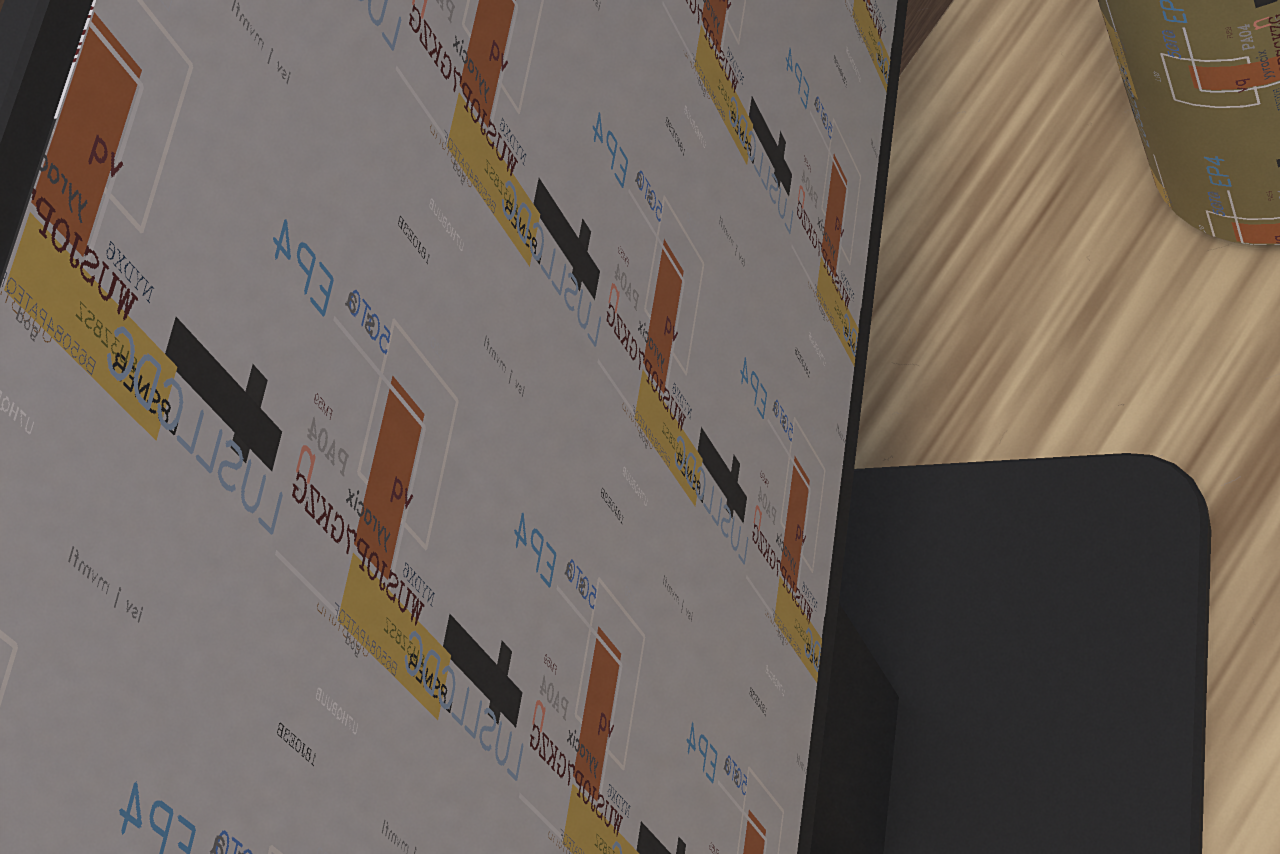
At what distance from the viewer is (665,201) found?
0.541 meters

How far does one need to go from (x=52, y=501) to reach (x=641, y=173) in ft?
0.757

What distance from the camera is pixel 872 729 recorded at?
2.287ft

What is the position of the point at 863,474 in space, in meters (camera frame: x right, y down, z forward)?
(0.072, 0.015, 0.771)

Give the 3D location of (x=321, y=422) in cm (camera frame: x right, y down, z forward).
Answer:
(-5.2, -0.1, 39.1)

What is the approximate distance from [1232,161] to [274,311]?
431mm

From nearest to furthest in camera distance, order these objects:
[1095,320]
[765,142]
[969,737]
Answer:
[765,142]
[969,737]
[1095,320]

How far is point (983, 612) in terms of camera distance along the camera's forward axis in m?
0.729

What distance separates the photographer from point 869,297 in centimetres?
68.8

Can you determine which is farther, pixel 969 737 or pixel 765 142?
pixel 969 737

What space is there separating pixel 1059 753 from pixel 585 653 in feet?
0.837

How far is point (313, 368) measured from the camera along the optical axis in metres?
0.390

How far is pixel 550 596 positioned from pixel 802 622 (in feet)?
0.509

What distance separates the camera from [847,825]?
0.671 meters

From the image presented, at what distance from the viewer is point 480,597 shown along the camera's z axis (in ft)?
1.448

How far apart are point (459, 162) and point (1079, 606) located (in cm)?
33.6

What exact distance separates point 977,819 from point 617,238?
25.9 cm

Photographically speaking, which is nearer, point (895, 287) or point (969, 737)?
point (969, 737)

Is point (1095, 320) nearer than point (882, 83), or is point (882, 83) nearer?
point (882, 83)

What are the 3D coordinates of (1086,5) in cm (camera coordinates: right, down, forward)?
(15.9, -15.0, 85.2)

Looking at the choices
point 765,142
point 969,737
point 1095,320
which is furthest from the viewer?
point 1095,320

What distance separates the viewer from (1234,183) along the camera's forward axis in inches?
29.22

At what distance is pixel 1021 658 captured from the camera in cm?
71.6
